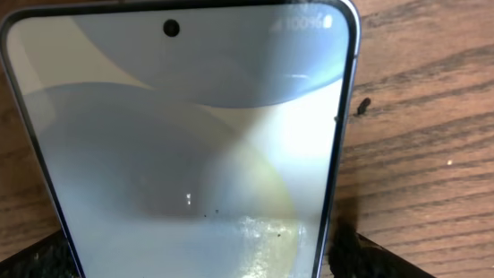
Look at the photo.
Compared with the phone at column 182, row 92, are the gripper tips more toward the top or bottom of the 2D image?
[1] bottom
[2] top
[1]
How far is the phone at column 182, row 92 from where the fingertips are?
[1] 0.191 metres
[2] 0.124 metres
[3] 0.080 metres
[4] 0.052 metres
[4]
